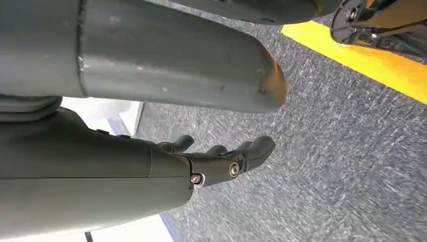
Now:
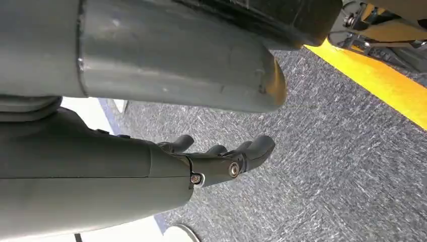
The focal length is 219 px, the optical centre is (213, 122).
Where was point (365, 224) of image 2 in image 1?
[402, 227]
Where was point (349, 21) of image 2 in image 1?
[351, 16]
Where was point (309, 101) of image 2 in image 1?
[321, 102]
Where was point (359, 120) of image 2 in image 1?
[377, 115]
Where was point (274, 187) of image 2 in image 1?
[295, 195]
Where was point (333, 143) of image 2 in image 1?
[352, 143]
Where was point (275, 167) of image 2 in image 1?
[294, 174]
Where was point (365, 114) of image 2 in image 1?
[382, 108]
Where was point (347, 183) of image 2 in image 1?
[374, 183]
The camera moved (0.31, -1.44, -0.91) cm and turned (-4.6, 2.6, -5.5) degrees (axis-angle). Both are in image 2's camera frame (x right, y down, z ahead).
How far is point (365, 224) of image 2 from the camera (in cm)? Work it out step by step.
Same point in image 1: (402, 227)
Lens distortion: small
With the camera's turn undone = (402, 227) rotated by (4.6, -2.6, 5.5) degrees = (370, 219)
Disparity in x = 370 - 365 = 5 px, too small to triangulate
Depth by eye: about 46.5 cm
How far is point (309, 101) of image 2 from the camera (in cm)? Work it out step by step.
Same point in image 1: (321, 102)
Lens distortion: small
With the camera's turn undone = (321, 102) rotated by (4.6, -2.6, 5.5) degrees = (312, 95)
Disparity in y = 95 - 101 = -6 px, too small to triangulate
Depth by eye: about 52.8 cm
